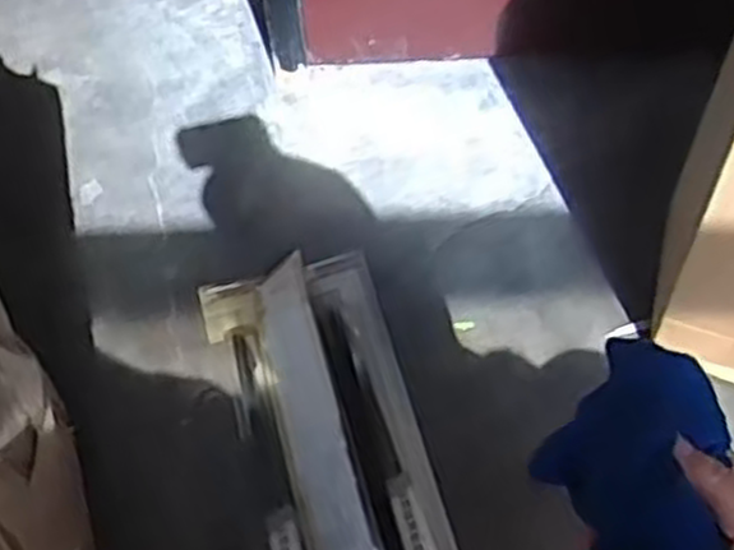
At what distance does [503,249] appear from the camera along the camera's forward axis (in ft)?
3.486

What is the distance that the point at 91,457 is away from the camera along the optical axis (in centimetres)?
95.5

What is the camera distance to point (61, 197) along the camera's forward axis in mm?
1125

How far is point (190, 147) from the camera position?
1166mm

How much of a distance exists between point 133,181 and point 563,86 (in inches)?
19.86

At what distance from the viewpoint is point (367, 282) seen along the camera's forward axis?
3.378 feet

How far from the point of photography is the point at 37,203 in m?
1.122

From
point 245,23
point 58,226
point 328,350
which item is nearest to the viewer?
point 328,350

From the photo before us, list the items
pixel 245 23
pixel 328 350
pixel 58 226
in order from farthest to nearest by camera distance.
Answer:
pixel 245 23
pixel 58 226
pixel 328 350

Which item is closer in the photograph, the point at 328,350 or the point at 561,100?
the point at 328,350

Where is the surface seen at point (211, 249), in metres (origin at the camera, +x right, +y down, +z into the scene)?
(-0.159, -0.027, 1.075)

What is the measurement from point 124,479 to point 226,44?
1.837 feet

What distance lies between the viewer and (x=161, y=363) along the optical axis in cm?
100.8

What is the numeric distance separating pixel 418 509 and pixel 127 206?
474mm

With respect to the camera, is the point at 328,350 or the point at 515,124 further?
the point at 515,124

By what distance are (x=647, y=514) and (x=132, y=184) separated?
0.835 metres

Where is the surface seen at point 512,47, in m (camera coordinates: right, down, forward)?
(0.176, -0.270, 1.193)

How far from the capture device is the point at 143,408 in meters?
0.976

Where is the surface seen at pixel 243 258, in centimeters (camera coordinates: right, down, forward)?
(-12.4, -1.7, 106.3)

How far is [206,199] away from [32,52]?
1.054ft

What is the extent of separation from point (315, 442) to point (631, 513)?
1.709 ft

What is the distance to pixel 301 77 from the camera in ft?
3.971
